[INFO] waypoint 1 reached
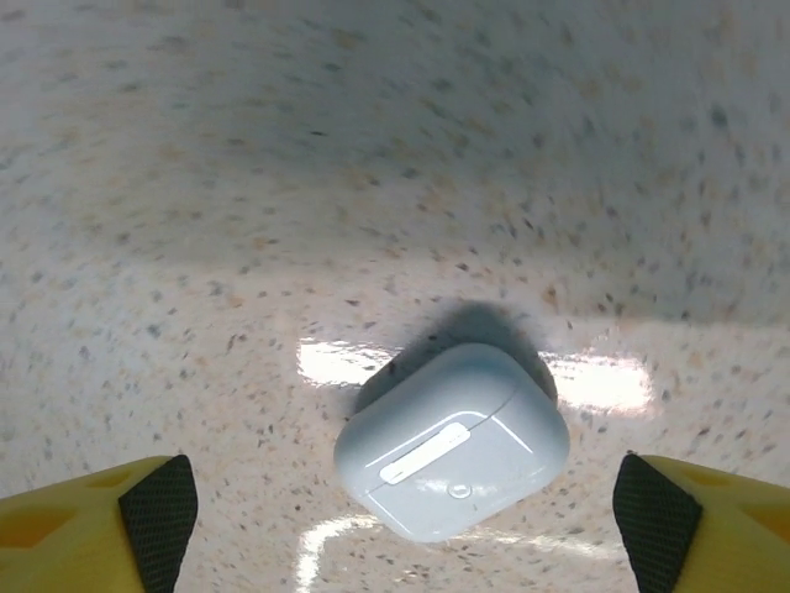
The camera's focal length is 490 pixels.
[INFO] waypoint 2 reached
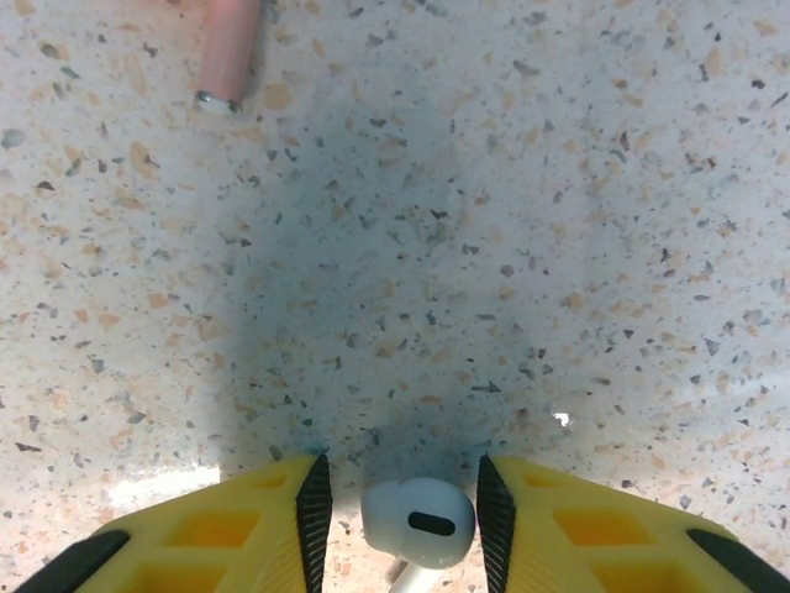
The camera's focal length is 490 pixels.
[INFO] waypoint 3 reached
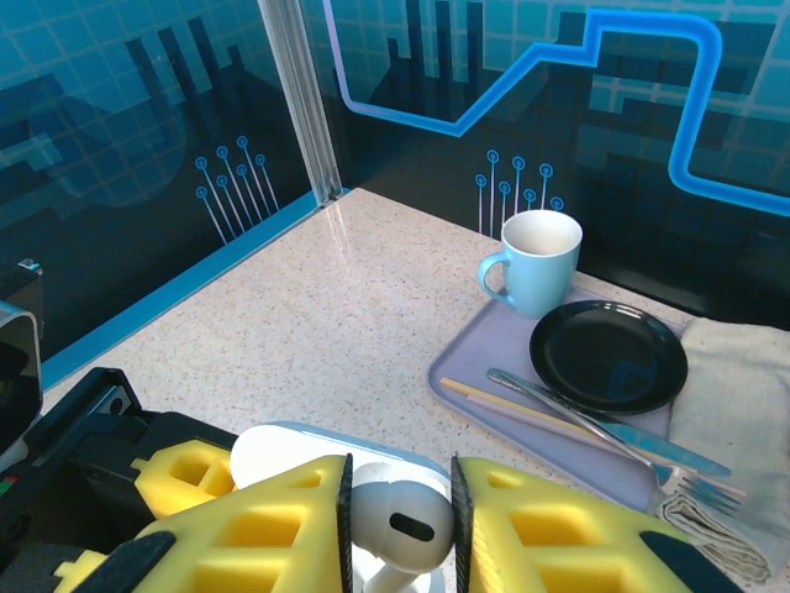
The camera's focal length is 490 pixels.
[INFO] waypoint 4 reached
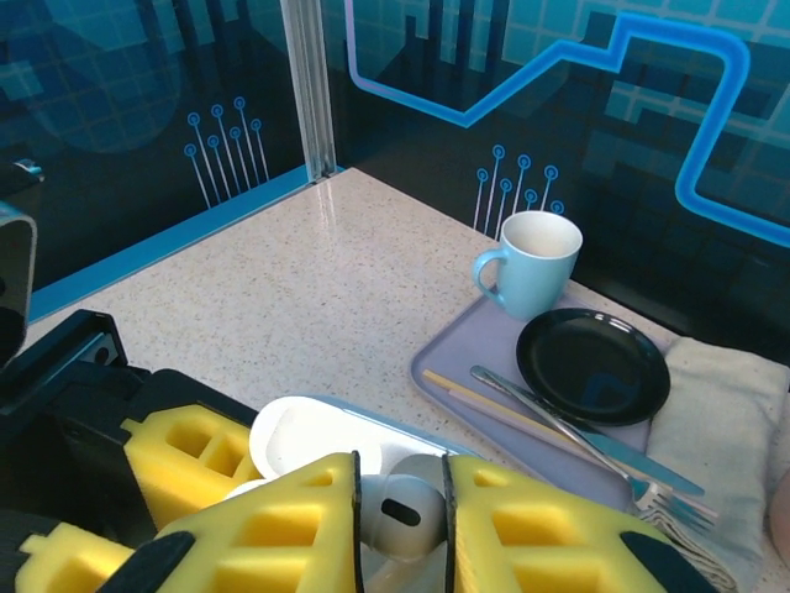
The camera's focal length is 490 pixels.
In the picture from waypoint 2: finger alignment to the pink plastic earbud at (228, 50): Left by 2.6 centimetres; up by 7.4 centimetres
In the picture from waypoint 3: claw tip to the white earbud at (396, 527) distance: 1.0 centimetres
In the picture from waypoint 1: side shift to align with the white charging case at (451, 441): Right by 1.2 centimetres
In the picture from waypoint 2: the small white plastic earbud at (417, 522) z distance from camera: 8.4 centimetres
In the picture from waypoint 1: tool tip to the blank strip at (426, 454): 2.7 centimetres
